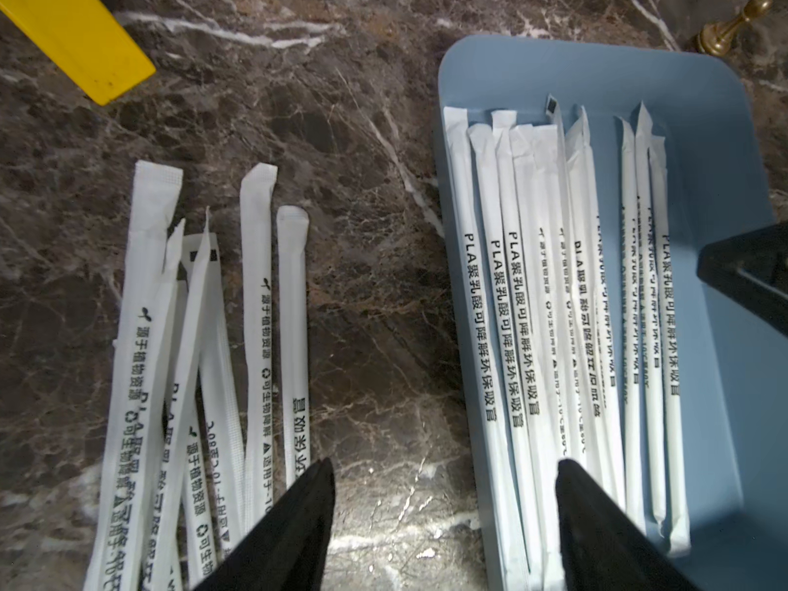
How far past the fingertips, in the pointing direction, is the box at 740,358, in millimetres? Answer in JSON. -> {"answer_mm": 93}
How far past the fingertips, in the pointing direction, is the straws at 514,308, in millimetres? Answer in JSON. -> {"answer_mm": 89}
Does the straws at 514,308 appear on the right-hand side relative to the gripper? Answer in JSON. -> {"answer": true}
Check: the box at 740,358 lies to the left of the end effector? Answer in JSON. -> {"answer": false}
